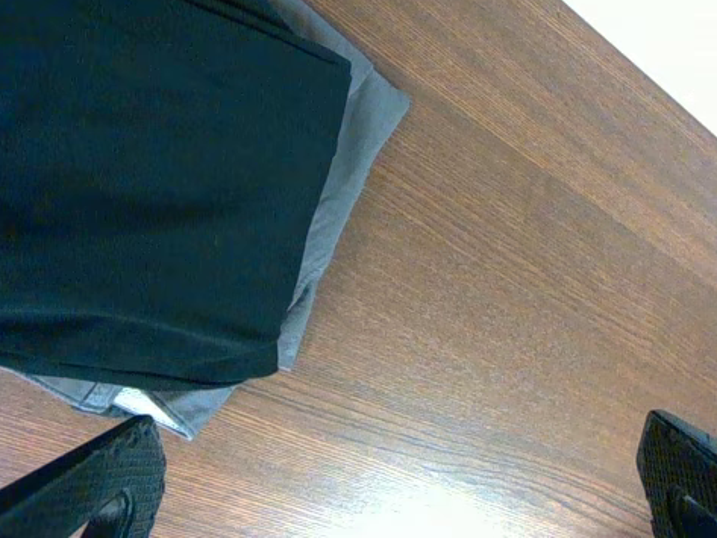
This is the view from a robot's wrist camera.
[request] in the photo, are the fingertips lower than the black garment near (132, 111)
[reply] yes
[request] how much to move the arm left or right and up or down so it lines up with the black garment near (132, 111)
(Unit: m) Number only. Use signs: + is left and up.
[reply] 0.124, 0.037
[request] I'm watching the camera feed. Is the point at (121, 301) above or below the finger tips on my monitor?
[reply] above
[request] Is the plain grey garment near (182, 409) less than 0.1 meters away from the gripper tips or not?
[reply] no
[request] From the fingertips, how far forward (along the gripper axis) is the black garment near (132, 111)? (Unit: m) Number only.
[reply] 0.160
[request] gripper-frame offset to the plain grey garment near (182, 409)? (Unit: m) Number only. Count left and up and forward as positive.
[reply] 0.130, -0.130, 0.149
